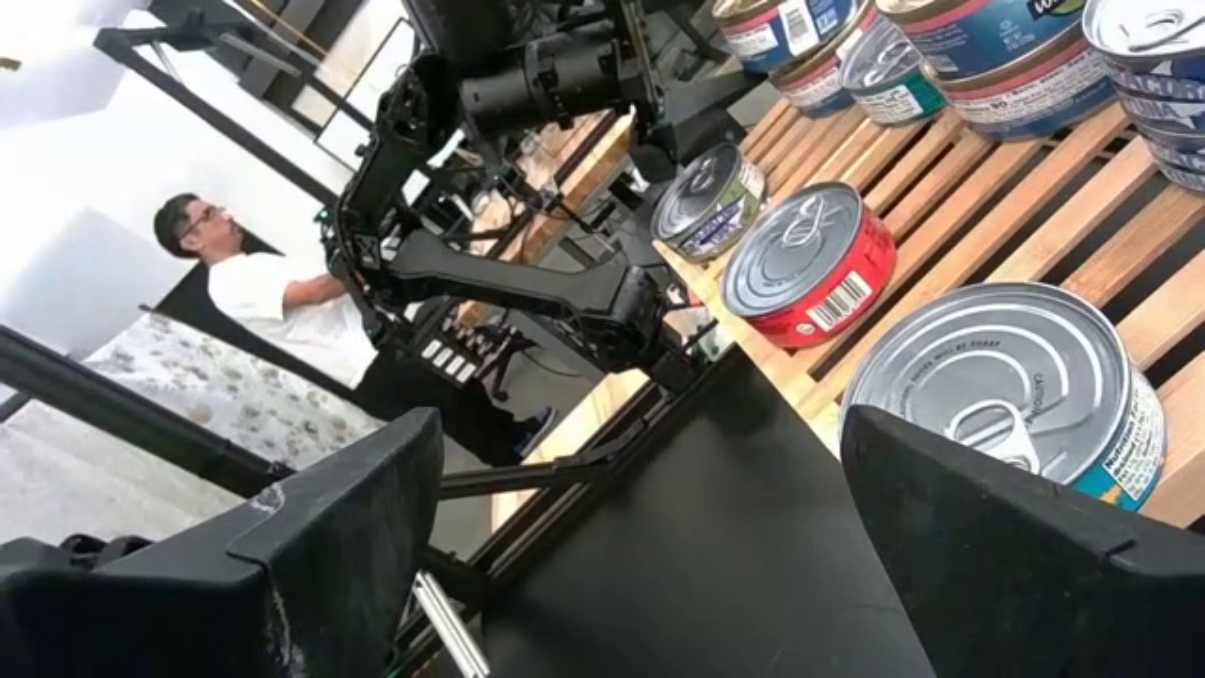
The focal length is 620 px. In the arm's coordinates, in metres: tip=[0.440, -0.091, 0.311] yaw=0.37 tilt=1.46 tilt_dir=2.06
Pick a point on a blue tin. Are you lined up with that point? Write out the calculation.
Blue tin: at (972, 36)
Where the gripper would land if lowered vertically: below the picture
Gap right in the picture: about 0.133 m
Gap up in the picture: about 0.186 m
Picture right, in the arm's axes = (cos(yaw), sin(yaw)) = (cos(0.37), sin(0.37)) = (0.932, 0.362)
Picture up, in the arm's axes = (-sin(yaw), cos(yaw)) = (-0.362, 0.932)
Move = gap right * picture right + gap up * picture up = 0.133 * (0.932, 0.362) + 0.186 * (-0.362, 0.932) = (0.057, 0.221) m
Goal = tip + move = (0.440, -0.091) + (0.057, 0.221) = (0.497, 0.130) m
Distance to move = sqrt(0.057^2 + 0.221^2) = 0.228 m
Lined up (within 0.02 m)? 0.228 >= 0.02, so no
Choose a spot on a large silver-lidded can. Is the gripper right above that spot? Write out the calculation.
Large silver-lidded can: at (708, 208)
Where the gripper would land if lowered vertically: below the picture
Gap right in the picture: about -0.001 m
Gap up in the picture: about 0.320 m
Picture right, in the arm's axes = (cos(yaw), sin(yaw)) = (cos(0.37), sin(0.37)) = (0.932, 0.362)
Picture up, in the arm's axes = (-sin(yaw), cos(yaw)) = (-0.362, 0.932)
Move = gap right * picture right + gap up * picture up = -0.001 * (0.932, 0.362) + 0.320 * (-0.362, 0.932) = (-0.117, 0.298) m
Goal = tip + move = (0.440, -0.091) + (-0.117, 0.298) = (0.323, 0.207) m
Distance to move = sqrt((-0.117)^2 + 0.298^2) = 0.320 m
Lined up (within 0.02 m)? 0.320 >= 0.02, so no
